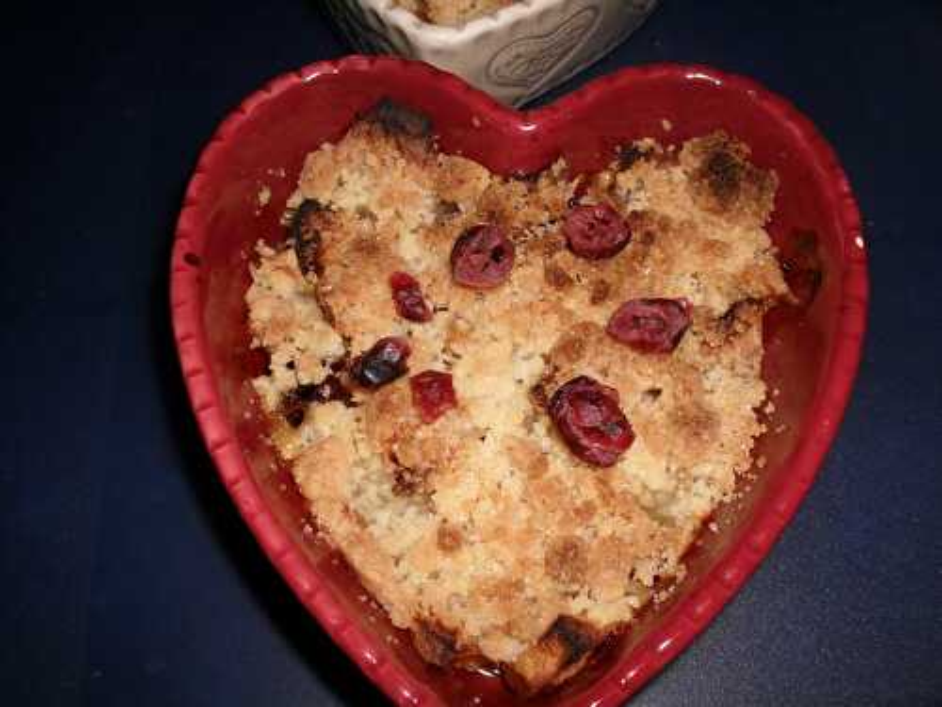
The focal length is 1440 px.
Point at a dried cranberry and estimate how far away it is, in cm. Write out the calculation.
Pixel: (590, 421)
Opposite edges: (564, 383), (617, 460)
Apparent size = √((617 − 564)² + (460 − 383)²) = 93 px
Real size ≈ 1.6 cm
Distance = focal length × real size / apparent size = 1440 × 1.6 / 93 = 24.8 cm
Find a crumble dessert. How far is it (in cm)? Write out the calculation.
Pixel: (513, 378)
Opposite edges: (434, 660), (626, 146)
Apparent size = √((626 − 434)² + (660 − 146)²) = 549 px
Real size ≈ 9.8 cm
Distance = focal length × real size / apparent size = 1440 × 9.8 / 549 = 25.7 cm
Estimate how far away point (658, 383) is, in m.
0.255
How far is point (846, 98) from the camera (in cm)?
31.9
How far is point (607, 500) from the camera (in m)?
0.249
